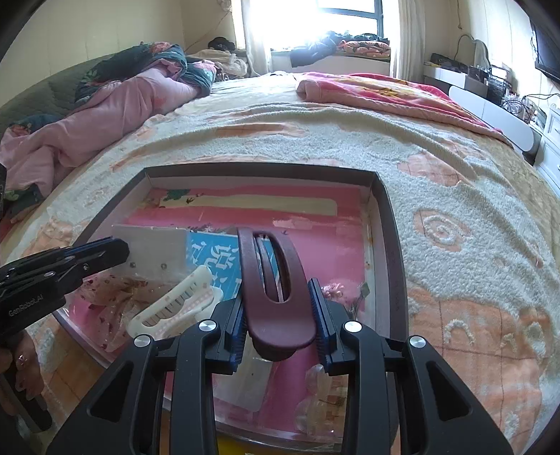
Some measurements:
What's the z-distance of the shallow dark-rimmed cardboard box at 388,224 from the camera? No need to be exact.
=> 6 in.
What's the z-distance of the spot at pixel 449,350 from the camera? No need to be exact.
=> 4 in.
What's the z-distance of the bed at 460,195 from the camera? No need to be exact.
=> 8 in.
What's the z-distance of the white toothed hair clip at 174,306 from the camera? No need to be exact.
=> 5 in.
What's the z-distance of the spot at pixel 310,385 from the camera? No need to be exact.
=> 4 in.
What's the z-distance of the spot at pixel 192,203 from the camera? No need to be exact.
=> 10 in.
